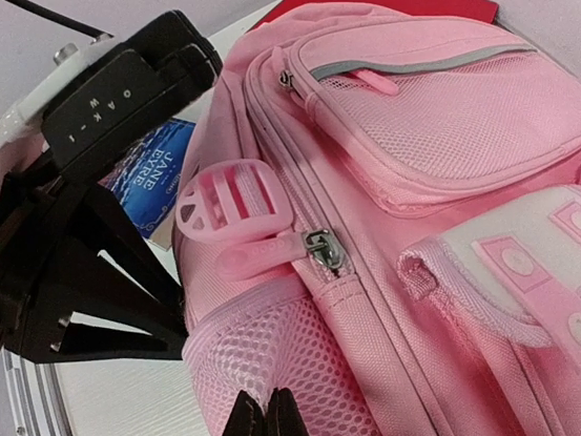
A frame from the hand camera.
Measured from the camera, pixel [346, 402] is 10 cm away.
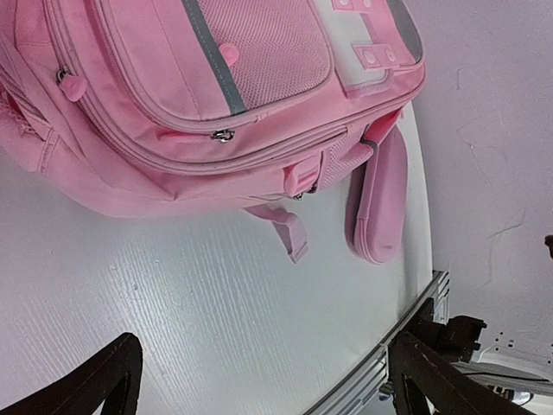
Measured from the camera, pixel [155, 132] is 17 cm away.
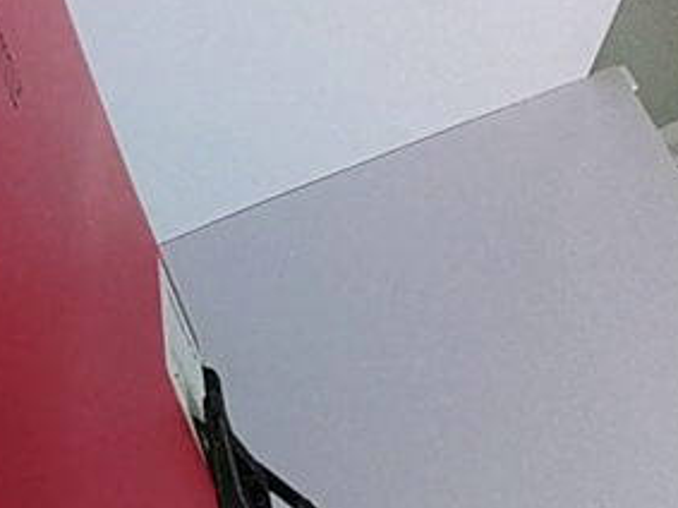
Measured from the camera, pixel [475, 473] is 78 cm away.
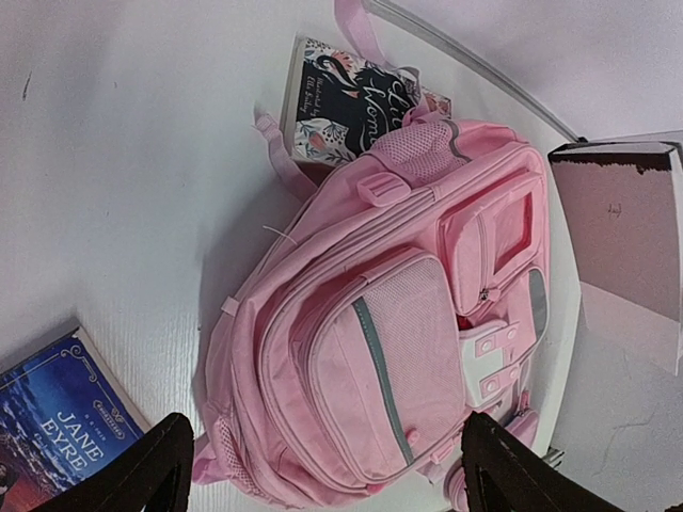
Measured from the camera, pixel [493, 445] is 7 cm away.
